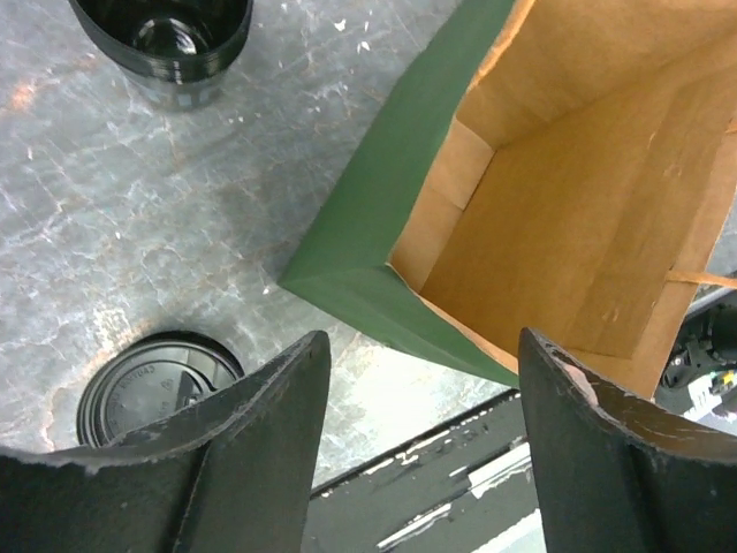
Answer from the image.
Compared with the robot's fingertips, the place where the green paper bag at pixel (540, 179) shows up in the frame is higher.
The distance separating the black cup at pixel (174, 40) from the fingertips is 31.4 cm.
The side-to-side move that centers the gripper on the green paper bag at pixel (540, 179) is 8.0 cm right.
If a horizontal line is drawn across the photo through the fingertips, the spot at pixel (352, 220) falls above it.
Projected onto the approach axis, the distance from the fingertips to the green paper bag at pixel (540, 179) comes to 18.7 cm.
